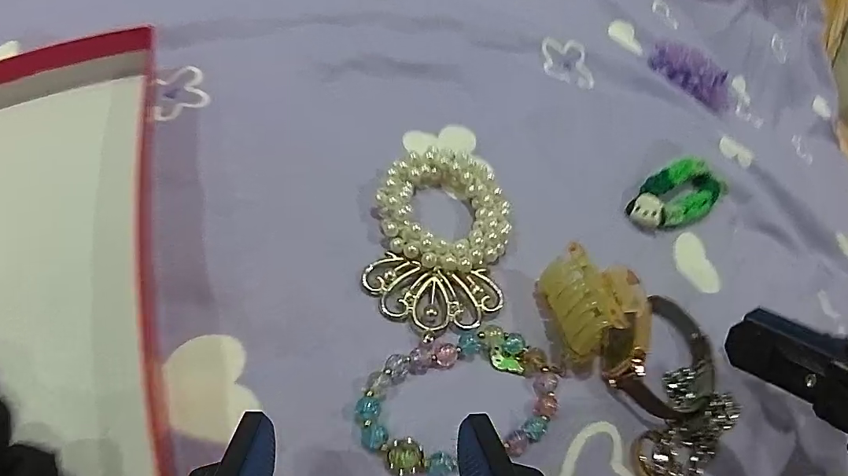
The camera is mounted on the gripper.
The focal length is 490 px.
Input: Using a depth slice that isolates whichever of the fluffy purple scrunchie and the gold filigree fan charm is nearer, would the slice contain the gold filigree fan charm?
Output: yes
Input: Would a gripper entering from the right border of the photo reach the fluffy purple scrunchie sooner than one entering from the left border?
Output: yes
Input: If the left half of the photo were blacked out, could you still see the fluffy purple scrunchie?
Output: yes
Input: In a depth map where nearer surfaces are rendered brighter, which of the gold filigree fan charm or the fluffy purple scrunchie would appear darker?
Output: the fluffy purple scrunchie
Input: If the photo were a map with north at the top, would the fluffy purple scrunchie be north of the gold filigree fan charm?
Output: yes
